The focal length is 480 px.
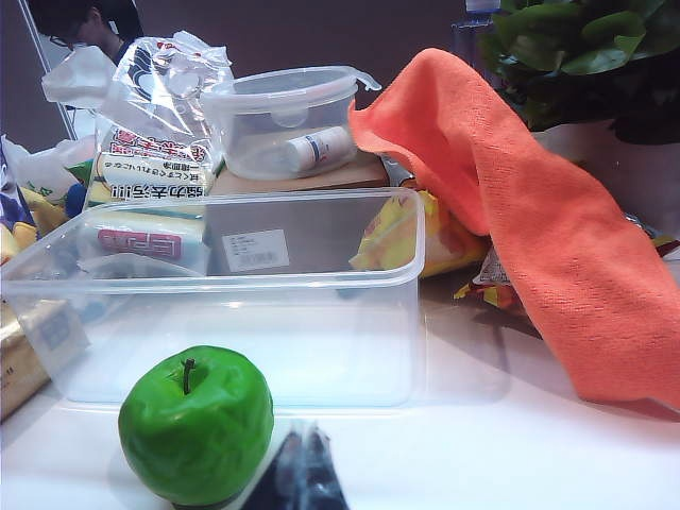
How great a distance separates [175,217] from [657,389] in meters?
0.391

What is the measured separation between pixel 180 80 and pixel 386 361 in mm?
431

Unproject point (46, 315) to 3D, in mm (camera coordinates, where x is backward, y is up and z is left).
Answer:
(-314, -39, 194)

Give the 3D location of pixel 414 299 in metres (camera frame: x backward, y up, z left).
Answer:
(-0.276, -0.025, -0.039)

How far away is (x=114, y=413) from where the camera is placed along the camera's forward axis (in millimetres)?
337

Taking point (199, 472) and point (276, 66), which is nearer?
point (199, 472)

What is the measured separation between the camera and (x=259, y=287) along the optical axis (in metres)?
0.266

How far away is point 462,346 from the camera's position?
1.176ft

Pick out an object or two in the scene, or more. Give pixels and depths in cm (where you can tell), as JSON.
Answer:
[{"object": "orange cloth", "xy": [509, 202], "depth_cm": 30.9}, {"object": "apple", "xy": [196, 425], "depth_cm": 23.4}, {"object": "lidded clear container", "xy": [282, 116]}]

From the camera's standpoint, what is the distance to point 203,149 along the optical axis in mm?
520

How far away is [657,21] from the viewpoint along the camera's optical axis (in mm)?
285

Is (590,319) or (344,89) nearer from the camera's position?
(590,319)

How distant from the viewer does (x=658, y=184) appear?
0.392 meters

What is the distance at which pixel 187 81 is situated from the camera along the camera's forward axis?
0.557 m

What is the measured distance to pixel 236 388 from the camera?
0.250 metres

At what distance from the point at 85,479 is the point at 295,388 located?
0.135 m

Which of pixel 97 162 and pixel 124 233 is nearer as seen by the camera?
pixel 124 233

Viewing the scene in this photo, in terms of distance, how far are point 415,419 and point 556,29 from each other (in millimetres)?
280
